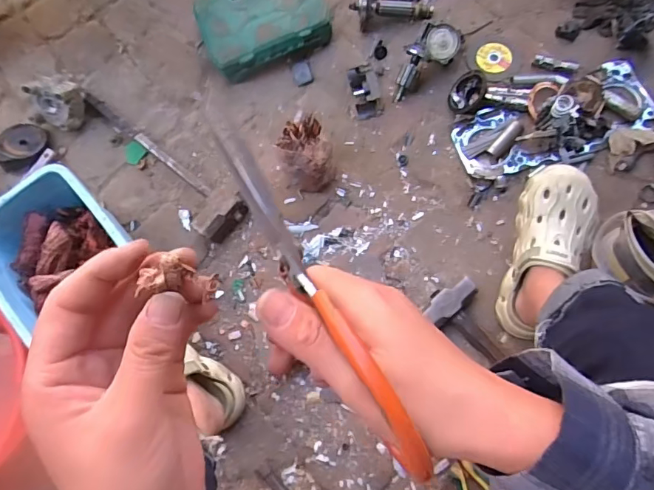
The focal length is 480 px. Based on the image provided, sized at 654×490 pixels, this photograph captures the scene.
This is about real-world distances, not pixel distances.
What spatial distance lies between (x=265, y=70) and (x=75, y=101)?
34.6 centimetres

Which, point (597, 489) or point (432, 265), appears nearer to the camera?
point (597, 489)

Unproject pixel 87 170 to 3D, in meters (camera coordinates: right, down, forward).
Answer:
(-0.447, -0.141, 0.921)

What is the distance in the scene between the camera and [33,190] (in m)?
0.770

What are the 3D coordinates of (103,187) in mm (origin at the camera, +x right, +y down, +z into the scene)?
(-412, -108, 909)

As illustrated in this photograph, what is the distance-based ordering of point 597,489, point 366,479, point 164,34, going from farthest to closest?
point 164,34, point 366,479, point 597,489

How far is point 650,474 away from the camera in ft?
0.643

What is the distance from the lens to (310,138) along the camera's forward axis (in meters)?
0.761

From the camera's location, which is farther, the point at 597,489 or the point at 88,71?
the point at 88,71

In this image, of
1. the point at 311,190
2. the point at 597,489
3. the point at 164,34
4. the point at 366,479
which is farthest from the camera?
the point at 164,34

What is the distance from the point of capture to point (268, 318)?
8.03 inches

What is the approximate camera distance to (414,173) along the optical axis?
0.816 metres

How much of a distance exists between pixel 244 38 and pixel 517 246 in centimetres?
59.4

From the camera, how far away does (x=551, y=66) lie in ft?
2.598

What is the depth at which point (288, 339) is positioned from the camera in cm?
20.3

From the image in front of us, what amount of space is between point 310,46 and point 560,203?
0.530 m

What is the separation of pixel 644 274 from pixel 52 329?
63.1cm

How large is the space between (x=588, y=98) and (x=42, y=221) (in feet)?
2.962

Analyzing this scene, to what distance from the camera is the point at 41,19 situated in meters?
1.038

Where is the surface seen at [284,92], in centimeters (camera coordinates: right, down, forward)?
(-7.7, -28.4, 89.3)

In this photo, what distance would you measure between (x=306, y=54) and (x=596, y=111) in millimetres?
519

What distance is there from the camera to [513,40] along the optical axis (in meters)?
0.820

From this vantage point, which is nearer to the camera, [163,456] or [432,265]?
[163,456]
